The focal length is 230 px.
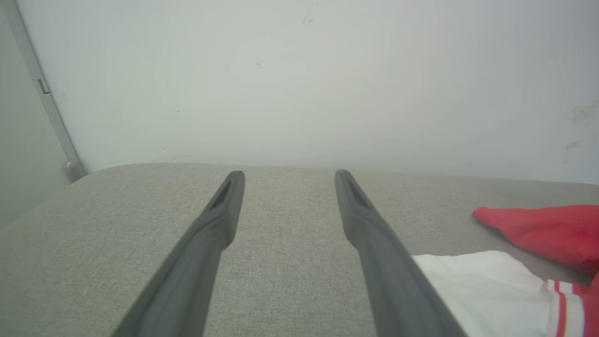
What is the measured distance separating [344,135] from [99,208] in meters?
0.50

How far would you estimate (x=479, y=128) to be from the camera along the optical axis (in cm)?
57.4

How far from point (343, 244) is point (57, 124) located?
800 mm

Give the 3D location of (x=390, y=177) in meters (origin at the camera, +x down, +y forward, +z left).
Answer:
(0.030, 0.413, -0.168)

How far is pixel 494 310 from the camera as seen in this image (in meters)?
0.19

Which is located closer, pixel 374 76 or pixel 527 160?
pixel 374 76

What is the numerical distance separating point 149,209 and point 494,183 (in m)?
0.58

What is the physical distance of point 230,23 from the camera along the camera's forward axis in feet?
1.60

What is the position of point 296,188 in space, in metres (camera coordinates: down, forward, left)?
(0.043, 0.362, 0.002)

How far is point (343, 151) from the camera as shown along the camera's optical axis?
2.009 feet

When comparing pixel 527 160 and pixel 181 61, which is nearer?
pixel 181 61

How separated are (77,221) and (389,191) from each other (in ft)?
1.44

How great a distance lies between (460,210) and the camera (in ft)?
1.05

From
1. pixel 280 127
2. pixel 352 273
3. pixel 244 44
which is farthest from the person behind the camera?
pixel 280 127

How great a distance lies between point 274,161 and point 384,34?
40.0cm

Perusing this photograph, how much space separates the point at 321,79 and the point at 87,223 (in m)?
0.49

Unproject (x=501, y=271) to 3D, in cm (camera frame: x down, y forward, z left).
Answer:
(11.4, 22.4, -21.0)

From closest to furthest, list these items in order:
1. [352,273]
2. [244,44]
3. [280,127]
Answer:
[352,273]
[244,44]
[280,127]

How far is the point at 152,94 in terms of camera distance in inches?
22.12

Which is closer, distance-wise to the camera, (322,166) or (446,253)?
(446,253)

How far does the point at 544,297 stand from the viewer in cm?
20.2

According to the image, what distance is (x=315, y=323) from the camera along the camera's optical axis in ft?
0.60

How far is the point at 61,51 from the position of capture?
0.52 meters
